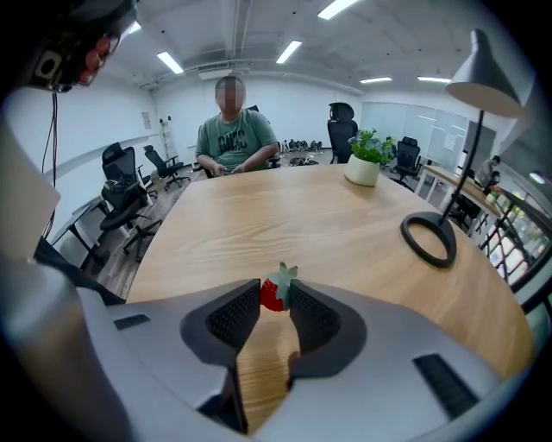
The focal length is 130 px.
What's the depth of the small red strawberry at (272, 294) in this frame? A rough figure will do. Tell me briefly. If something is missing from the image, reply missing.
The z-distance from the camera to the small red strawberry at (272, 294) is 10 cm.
